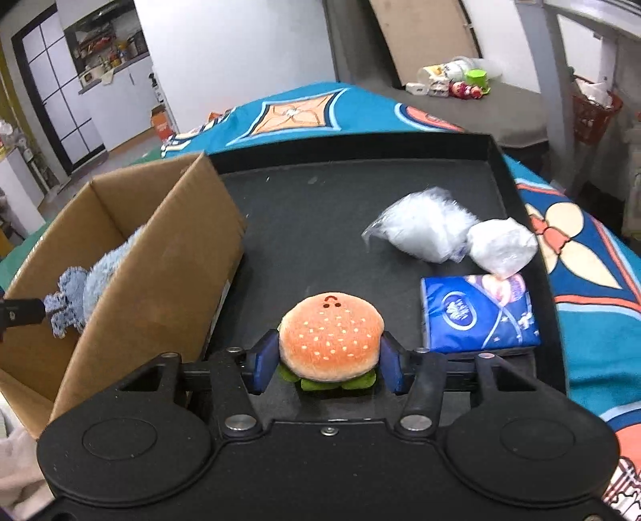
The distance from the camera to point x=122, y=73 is 1.640 m.
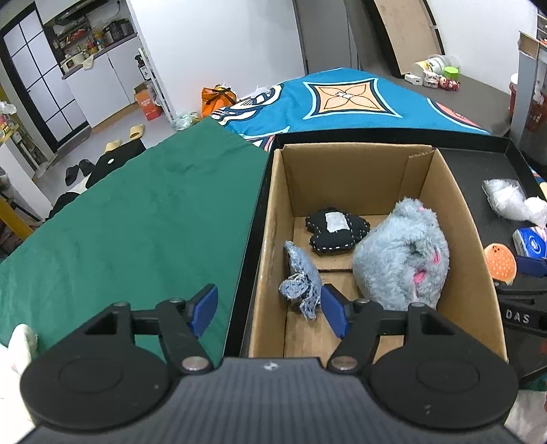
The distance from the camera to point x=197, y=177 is 0.406 m.
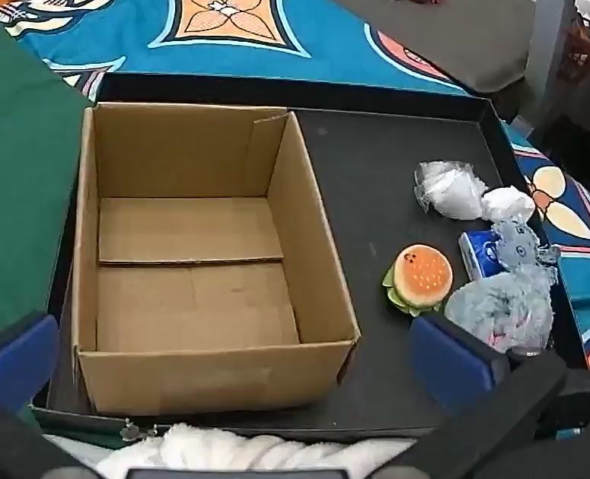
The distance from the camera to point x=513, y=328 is 0.376 m.
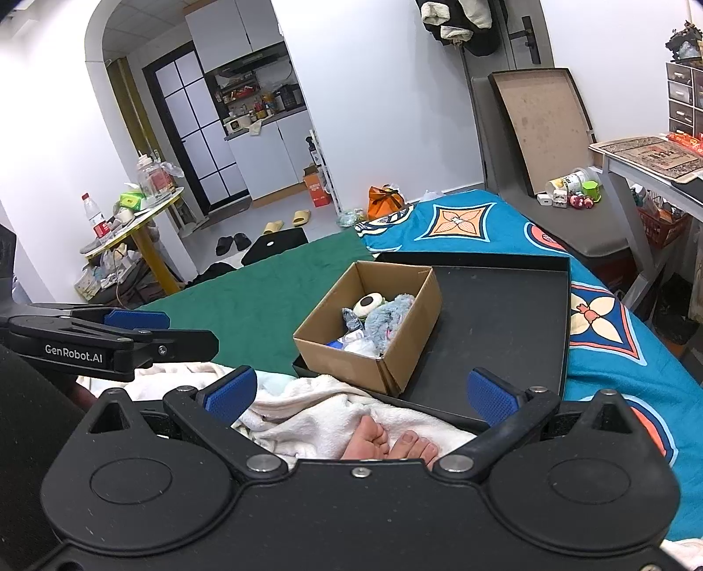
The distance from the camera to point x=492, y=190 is 1.849 m.
